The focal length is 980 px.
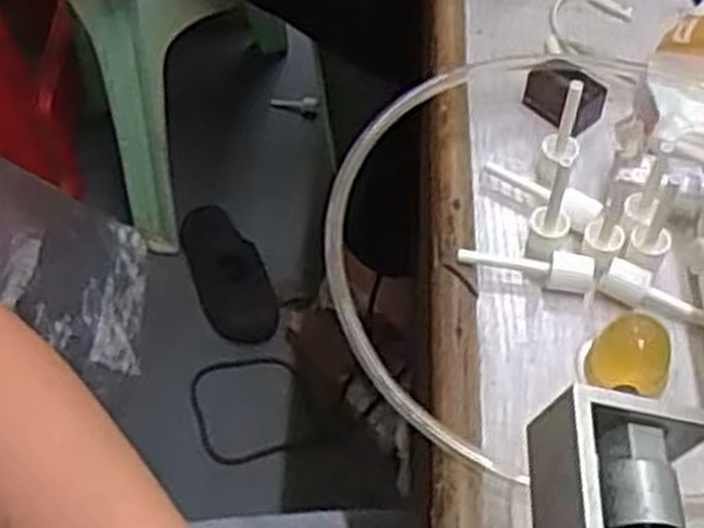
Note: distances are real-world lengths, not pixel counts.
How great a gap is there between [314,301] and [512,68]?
0.762 metres

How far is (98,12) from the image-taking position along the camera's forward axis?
112.4 centimetres

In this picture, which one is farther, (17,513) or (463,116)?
(463,116)

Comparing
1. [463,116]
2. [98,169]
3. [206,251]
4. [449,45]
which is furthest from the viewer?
[98,169]

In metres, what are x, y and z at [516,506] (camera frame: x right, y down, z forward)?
(0.069, 0.102, 0.411)

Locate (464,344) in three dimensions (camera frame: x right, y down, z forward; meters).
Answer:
(0.052, 0.038, 0.453)

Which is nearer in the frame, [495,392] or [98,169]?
[495,392]

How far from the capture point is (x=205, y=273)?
128.8 cm

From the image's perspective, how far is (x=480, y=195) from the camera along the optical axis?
513 mm

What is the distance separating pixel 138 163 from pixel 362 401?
0.429 metres

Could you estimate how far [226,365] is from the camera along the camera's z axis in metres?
1.281

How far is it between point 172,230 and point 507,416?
3.274 ft

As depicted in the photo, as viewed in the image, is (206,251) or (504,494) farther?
(206,251)

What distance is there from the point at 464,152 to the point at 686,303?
5.52 inches

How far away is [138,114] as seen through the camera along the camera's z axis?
1228mm

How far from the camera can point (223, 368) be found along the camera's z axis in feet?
4.205

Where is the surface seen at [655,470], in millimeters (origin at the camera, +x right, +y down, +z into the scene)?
(105, 71, 336)

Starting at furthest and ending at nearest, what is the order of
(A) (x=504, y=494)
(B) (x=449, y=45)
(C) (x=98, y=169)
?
(C) (x=98, y=169)
(B) (x=449, y=45)
(A) (x=504, y=494)

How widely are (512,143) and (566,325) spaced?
0.390 feet

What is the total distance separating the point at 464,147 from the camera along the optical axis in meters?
0.523

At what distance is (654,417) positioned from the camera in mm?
348

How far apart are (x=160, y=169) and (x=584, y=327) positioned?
2.963 feet

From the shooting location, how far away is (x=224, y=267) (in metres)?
1.289
